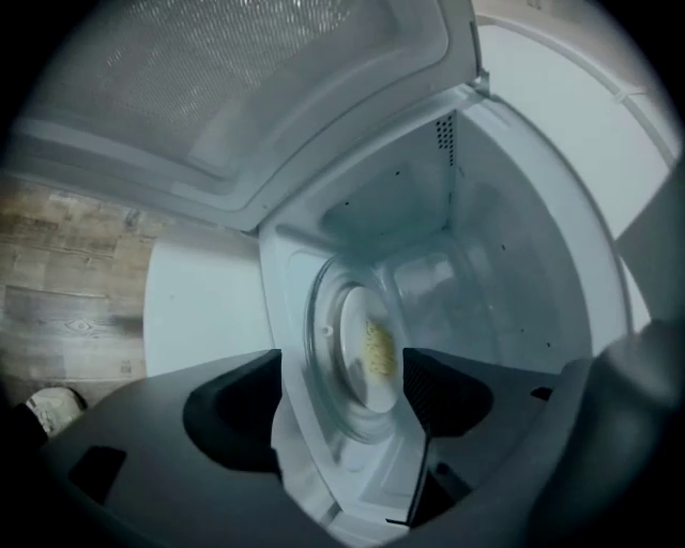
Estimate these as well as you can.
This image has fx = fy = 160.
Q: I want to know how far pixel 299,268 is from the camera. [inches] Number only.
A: 6.3
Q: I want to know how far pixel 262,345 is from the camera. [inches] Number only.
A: 5.6
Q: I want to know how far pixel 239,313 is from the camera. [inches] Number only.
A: 5.3
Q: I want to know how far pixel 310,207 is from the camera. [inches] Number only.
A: 5.5
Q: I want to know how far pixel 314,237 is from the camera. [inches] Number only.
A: 7.5
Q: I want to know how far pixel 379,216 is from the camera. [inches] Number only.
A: 8.5
